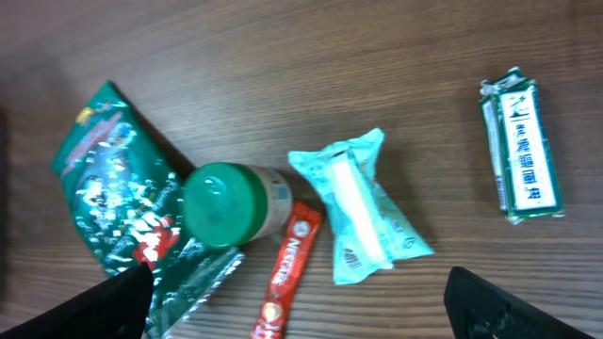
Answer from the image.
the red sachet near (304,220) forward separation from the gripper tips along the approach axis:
165 mm
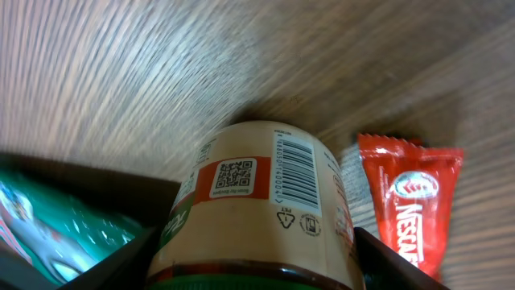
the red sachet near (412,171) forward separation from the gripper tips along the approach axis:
13 mm
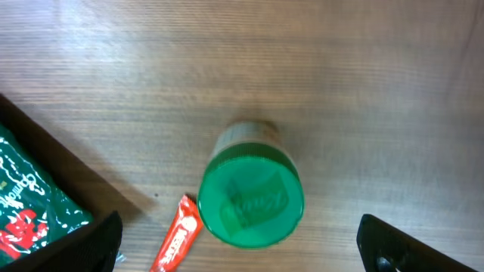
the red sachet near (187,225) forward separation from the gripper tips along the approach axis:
112 mm
